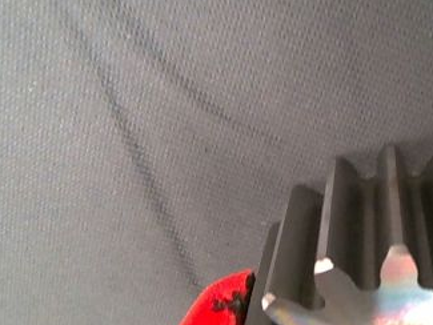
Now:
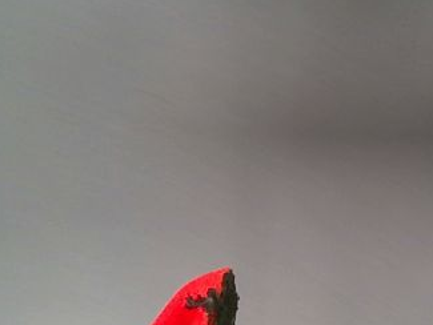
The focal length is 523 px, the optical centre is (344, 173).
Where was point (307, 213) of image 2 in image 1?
out of view
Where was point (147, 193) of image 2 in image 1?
out of view
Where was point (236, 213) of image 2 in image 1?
out of view
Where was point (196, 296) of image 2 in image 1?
on the gripper
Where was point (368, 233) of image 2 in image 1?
out of view
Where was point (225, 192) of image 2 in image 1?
out of view
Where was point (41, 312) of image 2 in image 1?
out of view
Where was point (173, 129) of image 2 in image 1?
out of view
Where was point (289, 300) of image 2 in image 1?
out of view
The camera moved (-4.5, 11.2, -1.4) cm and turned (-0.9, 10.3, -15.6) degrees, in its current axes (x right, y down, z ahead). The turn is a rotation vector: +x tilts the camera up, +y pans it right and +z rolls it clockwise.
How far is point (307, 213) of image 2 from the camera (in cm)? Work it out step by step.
Match in image 1: out of view, so can't triangulate
Estimated depth ≈ 19.4 cm
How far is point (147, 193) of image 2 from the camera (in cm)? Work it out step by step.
Match in image 1: out of view, so can't triangulate
Estimated depth ≈ 19.1 cm
